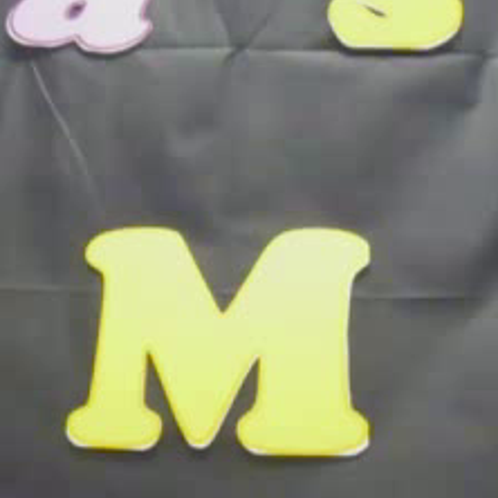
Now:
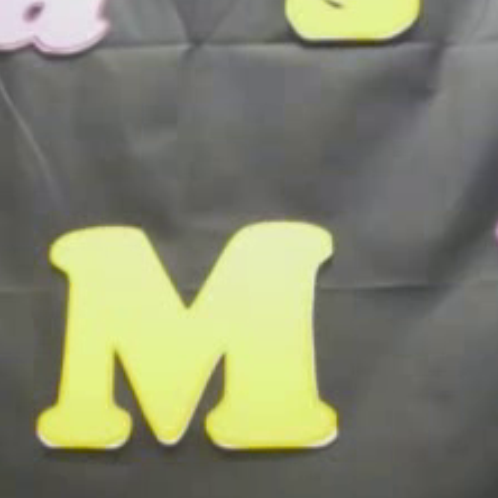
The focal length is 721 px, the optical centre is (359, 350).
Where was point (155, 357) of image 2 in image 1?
[188, 360]
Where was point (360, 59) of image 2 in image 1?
[401, 68]
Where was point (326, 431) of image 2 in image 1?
[357, 440]
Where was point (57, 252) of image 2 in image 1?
[92, 251]
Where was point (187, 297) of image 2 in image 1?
[222, 301]
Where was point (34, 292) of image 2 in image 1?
[69, 291]
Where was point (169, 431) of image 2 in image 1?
[199, 435]
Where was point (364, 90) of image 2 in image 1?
[405, 100]
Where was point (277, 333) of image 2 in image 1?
[311, 340]
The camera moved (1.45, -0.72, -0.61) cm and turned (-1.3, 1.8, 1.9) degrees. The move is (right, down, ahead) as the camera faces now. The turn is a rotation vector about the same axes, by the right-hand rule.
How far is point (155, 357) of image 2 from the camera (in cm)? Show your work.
In image 1: (188, 360)
Lens distortion: too large to triangulate
Estimated depth ≈ 80.4 cm
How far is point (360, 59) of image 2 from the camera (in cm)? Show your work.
In image 1: (401, 68)
Lens distortion: too large to triangulate
Estimated depth ≈ 86.6 cm
